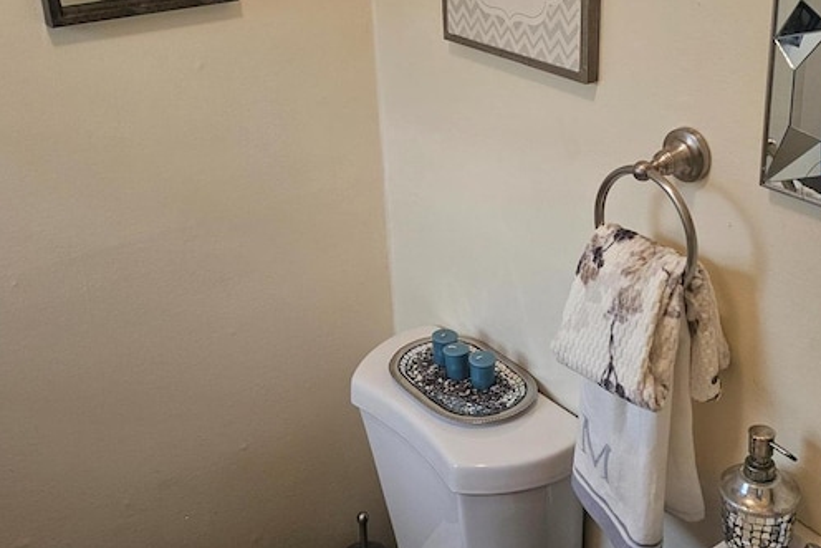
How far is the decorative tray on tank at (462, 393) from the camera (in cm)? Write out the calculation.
Edges: (394, 353), (528, 409)
Real size ≈ 22.3 cm
Apparent size = √((528 - 394)² + (409 - 353)²) = 145 px
Focal length ≈ 990 px
Distance = focal length × real size / apparent size = 990 × 22.3 / 145 = 152.3 cm
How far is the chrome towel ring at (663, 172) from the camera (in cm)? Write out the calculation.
Edges: (687, 127), (687, 281)
Real size ≈ 17.8 cm
Apparent size = 281 - 127 = 154 px
Distance = focal length × real size / apparent size = 990 × 17.8 / 154 = 114.4 cm
